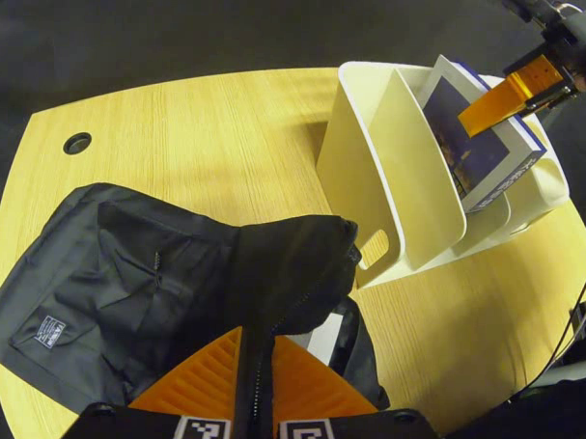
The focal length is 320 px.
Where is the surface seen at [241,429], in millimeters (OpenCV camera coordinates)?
(-12, 68, 68)

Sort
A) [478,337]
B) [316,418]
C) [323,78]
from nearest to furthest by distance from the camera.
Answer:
[316,418], [478,337], [323,78]

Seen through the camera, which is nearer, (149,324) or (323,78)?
(149,324)

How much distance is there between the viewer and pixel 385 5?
0.397m

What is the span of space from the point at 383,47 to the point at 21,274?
73.6 centimetres

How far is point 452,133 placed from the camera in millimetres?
310

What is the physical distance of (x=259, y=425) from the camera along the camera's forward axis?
2.91 inches

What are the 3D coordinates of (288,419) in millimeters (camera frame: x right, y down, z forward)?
(1, 69, 76)

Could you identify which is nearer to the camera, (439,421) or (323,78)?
(439,421)

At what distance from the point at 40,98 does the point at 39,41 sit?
13.6 cm

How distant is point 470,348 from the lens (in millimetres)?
361

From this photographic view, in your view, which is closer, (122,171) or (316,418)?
(316,418)

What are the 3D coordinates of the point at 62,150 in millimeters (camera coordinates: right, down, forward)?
(-378, -133, 396)

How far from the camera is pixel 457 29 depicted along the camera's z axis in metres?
0.474

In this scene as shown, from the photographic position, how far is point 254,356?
0.114 m

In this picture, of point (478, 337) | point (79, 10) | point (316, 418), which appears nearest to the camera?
point (316, 418)

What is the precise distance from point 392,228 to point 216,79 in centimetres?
44.0

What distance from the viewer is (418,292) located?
387mm

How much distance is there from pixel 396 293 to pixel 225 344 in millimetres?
312

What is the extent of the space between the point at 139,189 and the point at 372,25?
1.680ft

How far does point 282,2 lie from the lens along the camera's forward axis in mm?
364

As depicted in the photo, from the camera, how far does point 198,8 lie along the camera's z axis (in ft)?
1.095

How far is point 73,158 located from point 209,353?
45.5 cm
